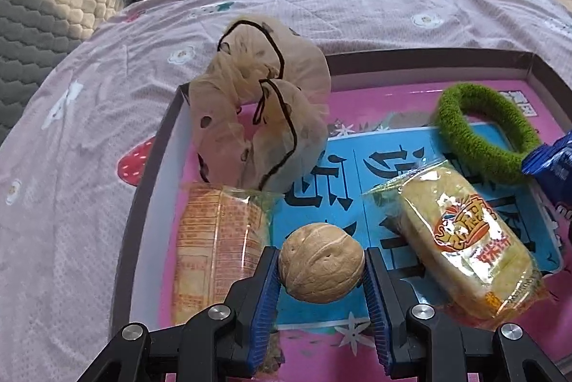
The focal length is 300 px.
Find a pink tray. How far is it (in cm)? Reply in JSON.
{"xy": [430, 90], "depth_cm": 20.9}
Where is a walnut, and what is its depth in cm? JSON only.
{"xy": [321, 269], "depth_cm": 10.1}
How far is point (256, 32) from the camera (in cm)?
15.3
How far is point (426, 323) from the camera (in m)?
0.073
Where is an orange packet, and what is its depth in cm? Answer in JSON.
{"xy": [216, 248], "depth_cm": 12.2}
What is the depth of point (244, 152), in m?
0.160
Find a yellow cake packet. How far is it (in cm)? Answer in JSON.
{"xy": [468, 239], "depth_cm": 11.4}
